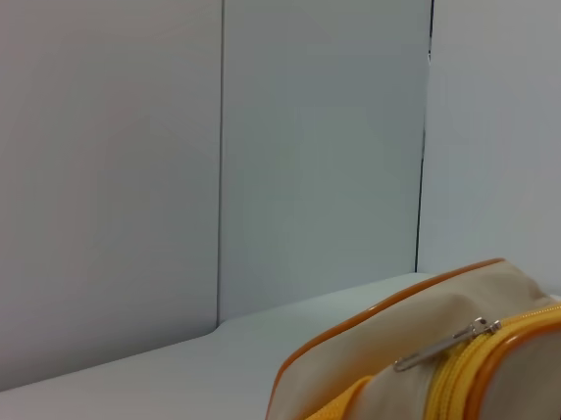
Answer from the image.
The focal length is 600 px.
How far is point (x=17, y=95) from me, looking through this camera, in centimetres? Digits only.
45.3

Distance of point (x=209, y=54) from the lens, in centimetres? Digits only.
60.4

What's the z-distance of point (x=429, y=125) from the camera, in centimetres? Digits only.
90.2

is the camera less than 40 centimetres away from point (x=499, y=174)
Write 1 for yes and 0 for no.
0

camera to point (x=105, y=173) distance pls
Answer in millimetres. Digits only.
514

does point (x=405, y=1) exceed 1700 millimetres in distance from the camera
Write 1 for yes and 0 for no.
0

